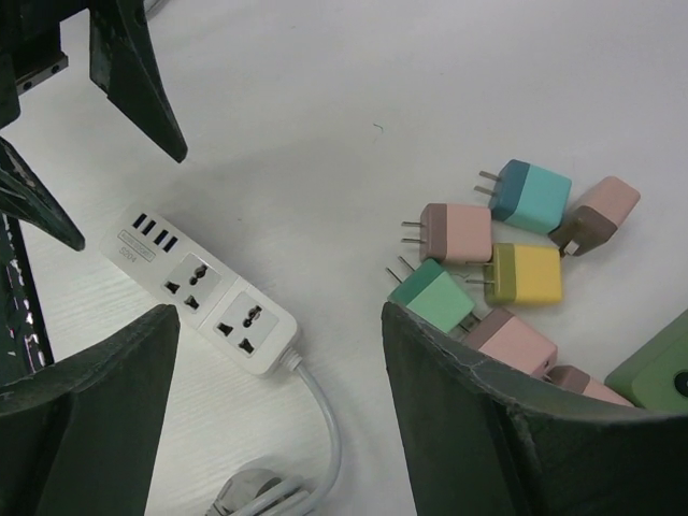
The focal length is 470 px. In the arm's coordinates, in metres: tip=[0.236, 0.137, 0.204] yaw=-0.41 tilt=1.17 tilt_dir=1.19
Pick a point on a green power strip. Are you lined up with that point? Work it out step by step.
Green power strip: pixel (678, 376)
Going straight down, the gripper lands at: (298, 355)
Offset right in the image ≈ 0.238 m
Offset up in the image ≈ -0.018 m
Image right, in the arm's axes = (cos(yaw), sin(yaw)) = (cos(-0.41), sin(-0.41)) = (0.917, -0.399)
Image up, in the arm's axes = (-sin(yaw), cos(yaw)) = (0.399, 0.917)
Move = offset right × image right + offset up × image up = 0.238 × (0.917, -0.399) + (-0.018) × (0.399, 0.917) = (0.211, -0.111) m
Goal = tip + move = (0.236, 0.137) + (0.211, -0.111) = (0.447, 0.026) m
Distance to move = √(0.211² + (-0.111)²) = 0.238 m
Lined up (within 0.02 m)? 0.238 ≥ 0.02, so no
